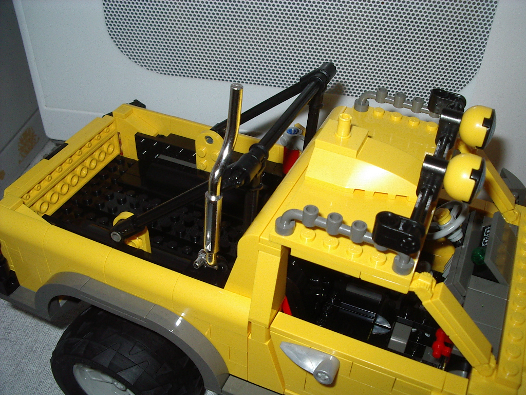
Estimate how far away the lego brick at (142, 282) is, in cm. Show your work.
Edge pixels: (105, 263), (173, 290)
Physical size ≈ 3.0 cm
Size in the image = √((173 - 105)² + (290 - 263)²) = 73 px
Focal length ≈ 580 px
Depth = focal length · physical size / size in the image = 580 · 3.0 / 73 = 23.8 cm
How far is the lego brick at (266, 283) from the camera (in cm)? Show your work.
Edge pixels: (274, 255), (263, 326)
Physical size ≈ 2.6 cm
Size in the image = √((274 - 263)² + (326 - 255)²) = 72 px
Depth = focal length · physical size / size in the image = 580 · 2.6 / 72 = 20.9 cm
